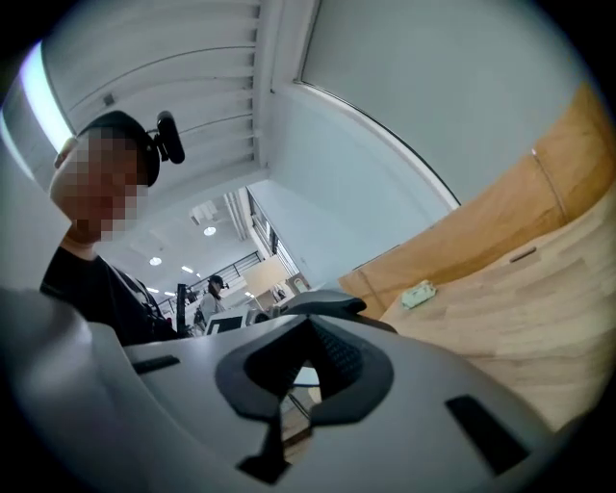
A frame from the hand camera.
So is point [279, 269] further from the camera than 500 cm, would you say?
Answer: No
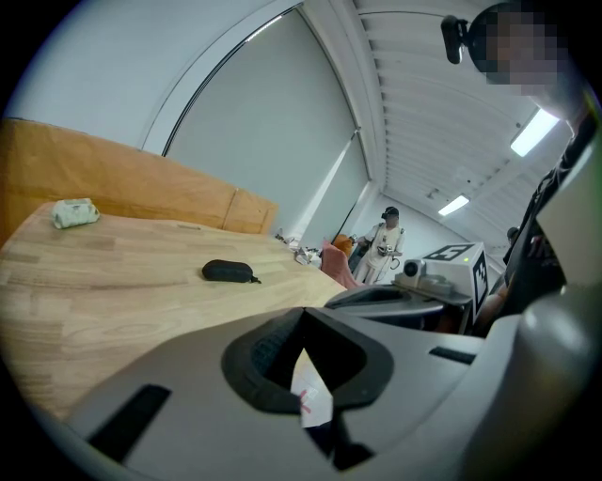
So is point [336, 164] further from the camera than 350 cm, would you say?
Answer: No
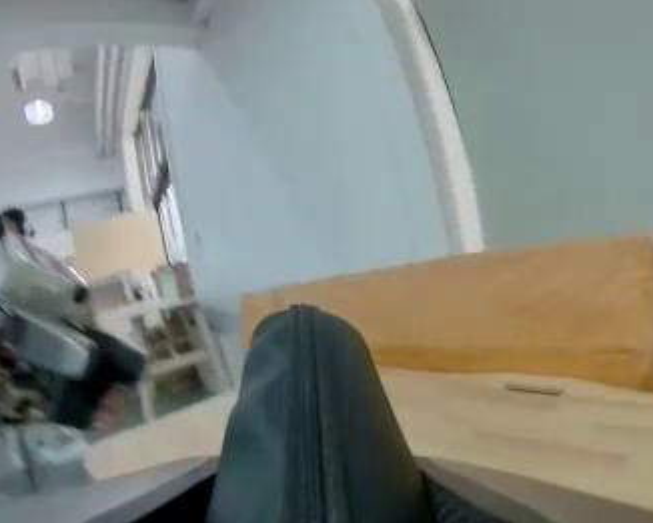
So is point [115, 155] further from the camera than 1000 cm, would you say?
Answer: No
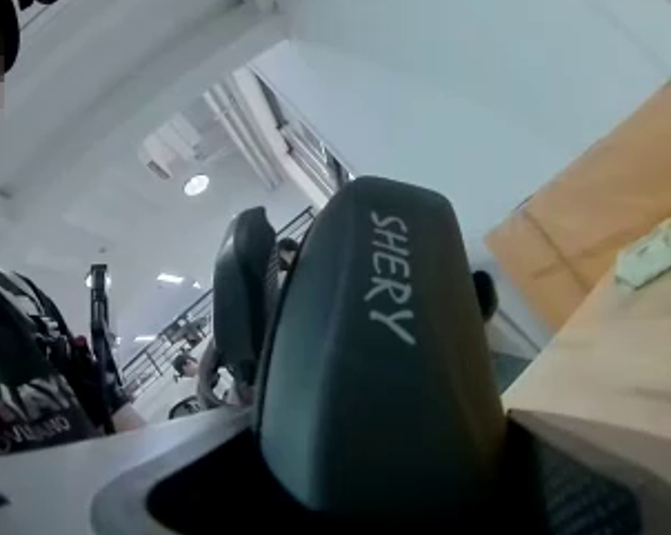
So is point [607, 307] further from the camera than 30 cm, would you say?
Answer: Yes
